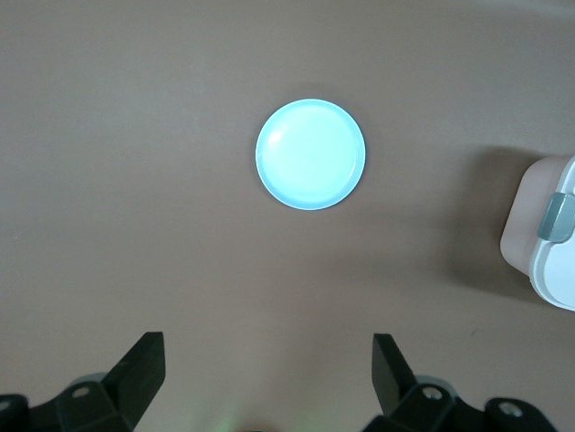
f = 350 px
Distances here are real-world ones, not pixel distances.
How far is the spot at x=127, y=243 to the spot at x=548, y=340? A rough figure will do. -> Approximately 81cm.
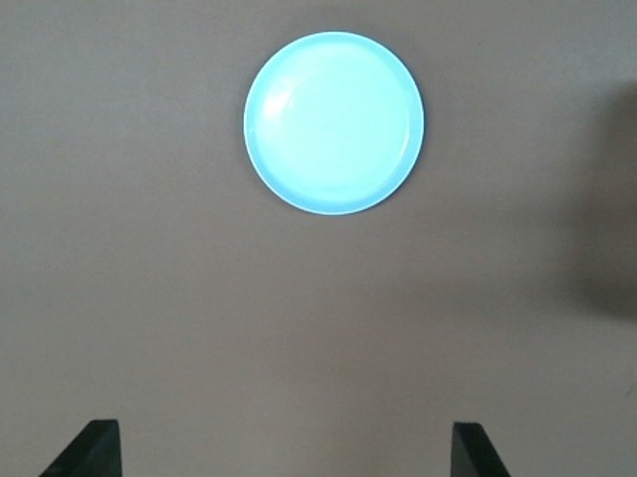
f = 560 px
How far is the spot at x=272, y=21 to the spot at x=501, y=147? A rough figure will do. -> Approximately 27cm.
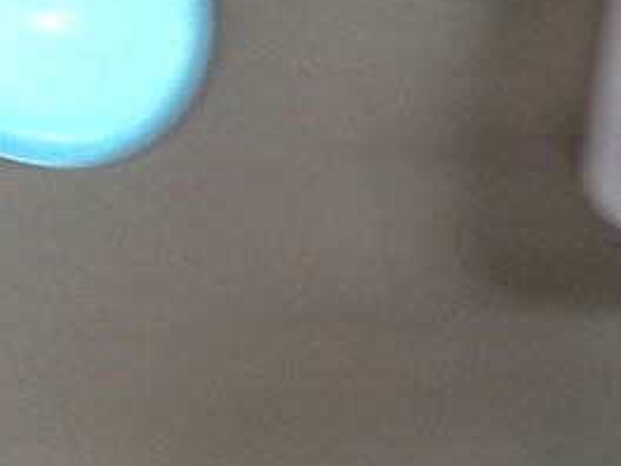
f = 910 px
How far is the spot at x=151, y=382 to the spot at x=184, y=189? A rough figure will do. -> Approximately 14cm.
